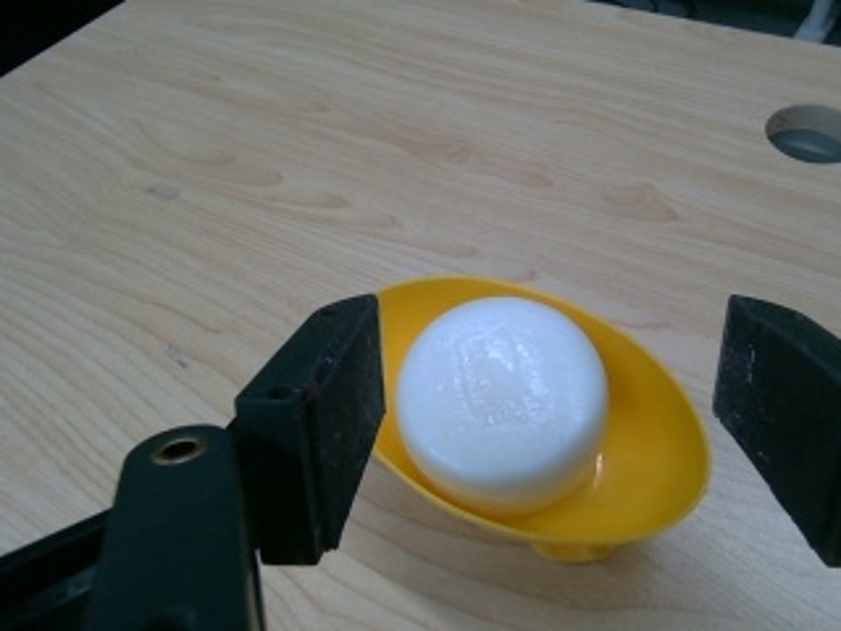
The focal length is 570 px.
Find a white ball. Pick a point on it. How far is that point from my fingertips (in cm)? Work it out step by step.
Where the fingertips would meet: at (548, 348), depth ≈ 11.2 cm
White ball: at (503, 387), depth ≈ 16.7 cm
Ahead = object depth - fingertip depth = 16.7 - 11.2 = 5.5 cm
Right of the fingertips ≈ -0.9 cm
Down from the fingertips ≈ 1.5 cm
Distance = sqrt(ahead^2 + right^2 + down^2) = sqrt(5.5^2 + (-0.9)^2 + 1.5^2) = 5.8 cm
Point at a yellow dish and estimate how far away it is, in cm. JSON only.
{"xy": [642, 490], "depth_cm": 17.0}
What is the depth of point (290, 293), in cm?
28.0
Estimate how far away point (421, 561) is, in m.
0.202
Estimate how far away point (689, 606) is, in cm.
18.5
